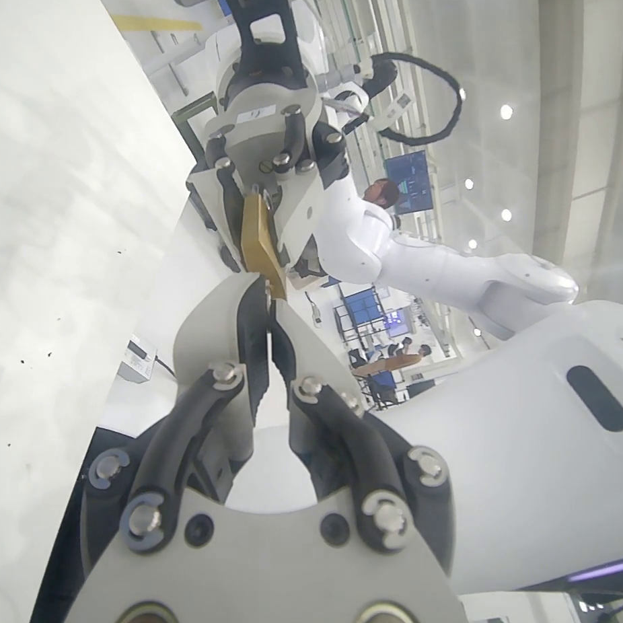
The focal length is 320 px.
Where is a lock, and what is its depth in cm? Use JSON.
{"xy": [254, 239], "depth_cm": 12.4}
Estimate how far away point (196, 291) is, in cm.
183.7
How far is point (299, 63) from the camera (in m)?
0.204
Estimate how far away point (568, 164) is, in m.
3.838
